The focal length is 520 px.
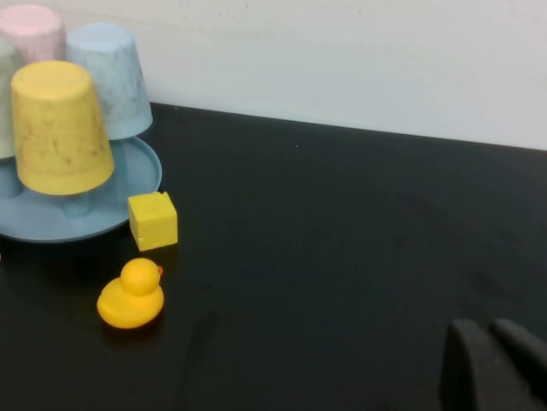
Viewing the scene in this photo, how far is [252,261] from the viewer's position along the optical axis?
0.39 meters

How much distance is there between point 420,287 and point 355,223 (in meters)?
0.08

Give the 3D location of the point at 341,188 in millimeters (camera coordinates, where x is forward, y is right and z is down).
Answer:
(469, 60, -15)

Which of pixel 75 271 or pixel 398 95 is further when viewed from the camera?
pixel 398 95

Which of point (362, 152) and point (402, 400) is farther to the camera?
point (362, 152)

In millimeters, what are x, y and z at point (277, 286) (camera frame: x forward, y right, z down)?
(372, 3, 58)

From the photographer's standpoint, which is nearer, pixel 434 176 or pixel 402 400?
pixel 402 400

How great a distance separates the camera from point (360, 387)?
320 mm

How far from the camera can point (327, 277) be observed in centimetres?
38.4

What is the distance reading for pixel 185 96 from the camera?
1.788 ft

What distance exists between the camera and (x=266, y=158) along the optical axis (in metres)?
0.49

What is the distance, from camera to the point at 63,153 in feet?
1.05

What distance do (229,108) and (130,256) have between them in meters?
0.23

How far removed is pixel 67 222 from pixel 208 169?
130mm

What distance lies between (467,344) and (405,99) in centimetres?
46.4

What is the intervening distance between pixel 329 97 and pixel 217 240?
0.720 feet

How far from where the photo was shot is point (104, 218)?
395 mm

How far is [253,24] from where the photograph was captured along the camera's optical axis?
495 millimetres

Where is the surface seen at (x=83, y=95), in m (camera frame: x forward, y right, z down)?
(0.315, -0.113, -0.066)

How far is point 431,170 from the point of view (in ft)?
1.66

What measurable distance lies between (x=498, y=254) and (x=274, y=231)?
18.2cm
